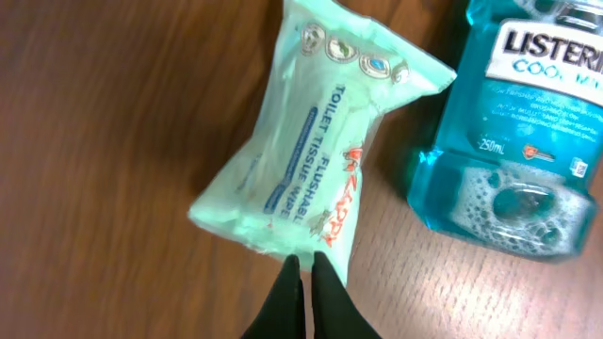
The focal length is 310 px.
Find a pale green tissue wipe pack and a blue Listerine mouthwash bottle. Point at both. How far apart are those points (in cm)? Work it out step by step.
Pale green tissue wipe pack: pixel (316, 141), depth ≈ 12.2 cm
Blue Listerine mouthwash bottle: pixel (514, 122), depth ≈ 13.0 cm
Gap across the image ≈ 8.6 cm
Depth gap = 13.0 - 12.2 = 0.8 cm
Total distance = √(gap across the image² + depth gap²) = √(8.6² + 0.8²) = 8.6 cm
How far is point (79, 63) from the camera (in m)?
0.167
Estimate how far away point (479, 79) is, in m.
0.136
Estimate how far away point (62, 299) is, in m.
0.176
